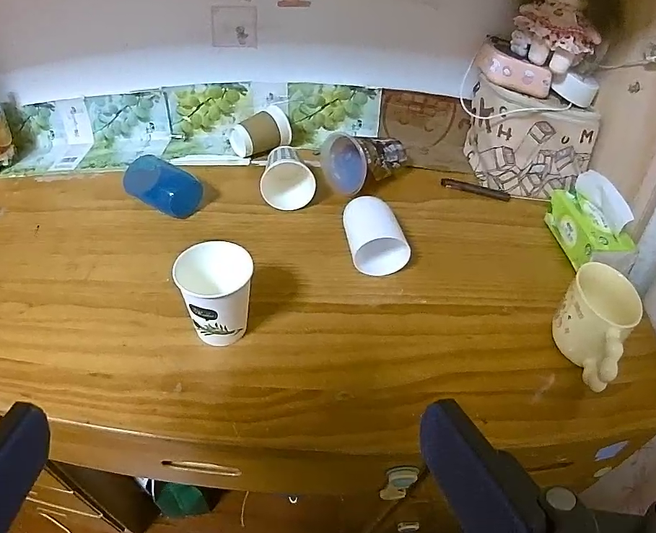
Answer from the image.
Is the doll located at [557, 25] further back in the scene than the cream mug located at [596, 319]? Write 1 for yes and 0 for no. 1
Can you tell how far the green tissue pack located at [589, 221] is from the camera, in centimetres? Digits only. 52.7
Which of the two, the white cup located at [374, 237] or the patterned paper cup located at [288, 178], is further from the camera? patterned paper cup
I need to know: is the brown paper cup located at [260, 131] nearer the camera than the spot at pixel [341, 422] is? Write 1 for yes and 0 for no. 0
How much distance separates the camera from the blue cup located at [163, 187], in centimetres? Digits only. 54.5
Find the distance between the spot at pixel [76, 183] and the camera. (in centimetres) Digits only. 63.1
